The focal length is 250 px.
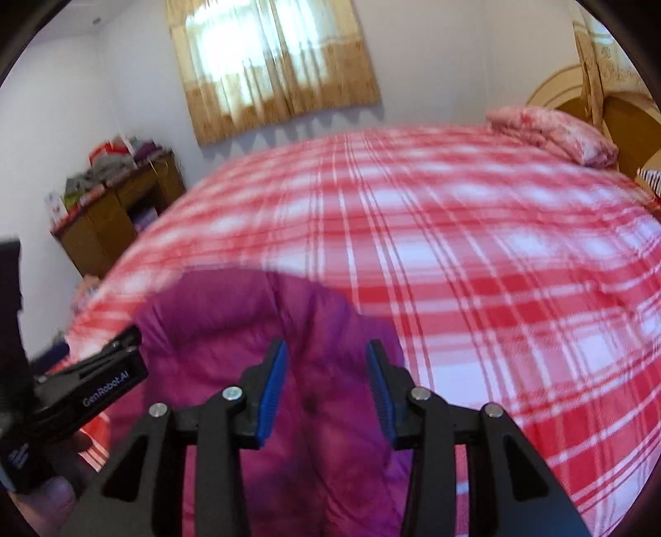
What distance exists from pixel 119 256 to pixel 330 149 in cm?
145.0

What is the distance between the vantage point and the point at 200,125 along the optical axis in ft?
5.279

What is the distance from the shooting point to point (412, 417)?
6.4cm

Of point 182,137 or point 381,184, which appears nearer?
point 381,184

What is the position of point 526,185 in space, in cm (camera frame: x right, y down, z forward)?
(42.9, -20.4, 37.2)

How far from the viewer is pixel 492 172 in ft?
1.450

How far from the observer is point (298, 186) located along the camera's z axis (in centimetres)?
56.2

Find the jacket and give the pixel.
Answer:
(248, 330)

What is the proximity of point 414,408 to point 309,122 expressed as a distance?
2.061m

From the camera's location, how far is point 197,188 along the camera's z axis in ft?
2.735

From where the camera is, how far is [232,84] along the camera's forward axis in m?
1.403

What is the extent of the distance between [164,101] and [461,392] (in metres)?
2.552

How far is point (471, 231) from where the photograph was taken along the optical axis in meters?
0.302

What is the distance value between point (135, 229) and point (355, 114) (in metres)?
1.838

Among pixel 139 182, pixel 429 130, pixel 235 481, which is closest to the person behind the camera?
pixel 235 481

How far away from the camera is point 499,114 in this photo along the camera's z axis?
0.712 m

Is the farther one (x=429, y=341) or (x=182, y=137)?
(x=182, y=137)

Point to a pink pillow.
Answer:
(550, 132)

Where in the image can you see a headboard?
[619,115]

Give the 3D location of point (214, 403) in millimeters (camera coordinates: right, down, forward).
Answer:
(-32, 36, 66)
